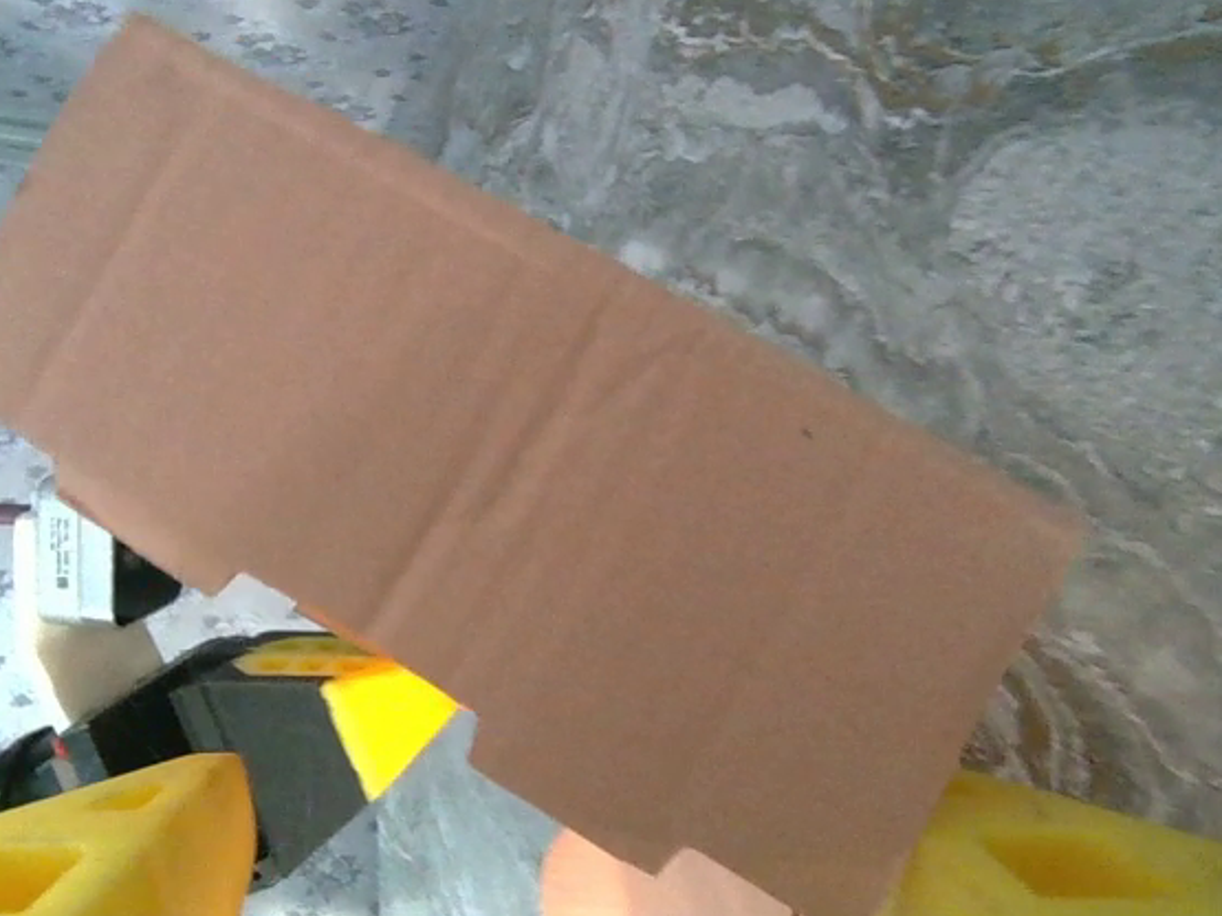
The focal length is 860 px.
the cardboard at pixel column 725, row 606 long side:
90 millimetres.
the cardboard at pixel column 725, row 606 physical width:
35 millimetres.
